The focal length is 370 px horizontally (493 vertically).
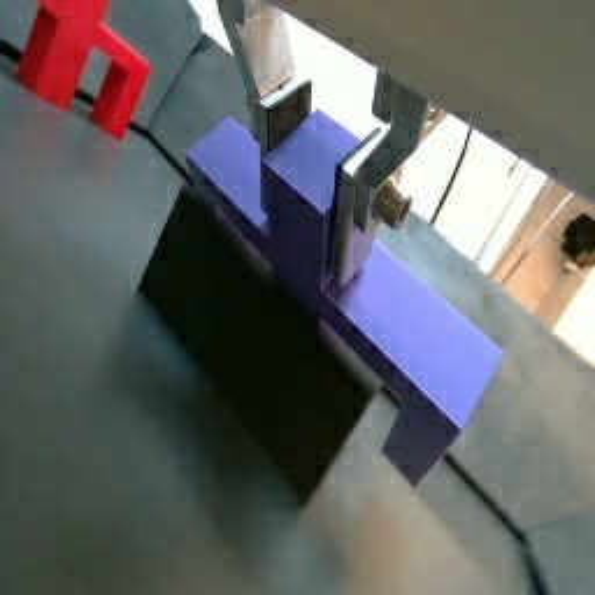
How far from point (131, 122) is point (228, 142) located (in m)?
0.35

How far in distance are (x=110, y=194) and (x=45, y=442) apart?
19.6cm

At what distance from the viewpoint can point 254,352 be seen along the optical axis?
0.548 feet

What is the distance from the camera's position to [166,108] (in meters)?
0.52

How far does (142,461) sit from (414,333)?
101 mm

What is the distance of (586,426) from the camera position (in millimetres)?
376

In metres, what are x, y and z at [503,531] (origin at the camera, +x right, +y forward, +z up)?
(0.182, 0.308, -0.148)

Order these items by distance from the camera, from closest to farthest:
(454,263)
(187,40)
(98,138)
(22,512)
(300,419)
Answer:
(22,512) → (300,419) → (98,138) → (454,263) → (187,40)

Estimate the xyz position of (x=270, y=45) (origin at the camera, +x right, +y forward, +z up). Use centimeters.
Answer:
(-0.7, 12.3, 6.5)

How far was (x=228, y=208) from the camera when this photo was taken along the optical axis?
6.82 inches

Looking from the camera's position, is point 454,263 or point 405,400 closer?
point 405,400

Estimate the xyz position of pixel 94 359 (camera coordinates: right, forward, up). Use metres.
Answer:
(-0.072, 0.132, -0.016)

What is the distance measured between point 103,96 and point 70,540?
1.239 ft

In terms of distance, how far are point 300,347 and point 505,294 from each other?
383 millimetres

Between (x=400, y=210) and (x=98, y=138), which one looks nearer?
(x=400, y=210)

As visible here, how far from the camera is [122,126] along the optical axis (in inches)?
15.05

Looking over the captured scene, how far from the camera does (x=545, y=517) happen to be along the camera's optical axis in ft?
1.08

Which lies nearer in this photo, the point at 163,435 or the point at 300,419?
the point at 163,435

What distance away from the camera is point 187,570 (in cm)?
9.8

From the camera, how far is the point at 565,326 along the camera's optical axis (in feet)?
11.02

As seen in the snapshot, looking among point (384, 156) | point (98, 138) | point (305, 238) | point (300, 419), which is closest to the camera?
point (384, 156)

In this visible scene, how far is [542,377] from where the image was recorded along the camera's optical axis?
39.6cm

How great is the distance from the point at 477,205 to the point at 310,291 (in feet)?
1.96
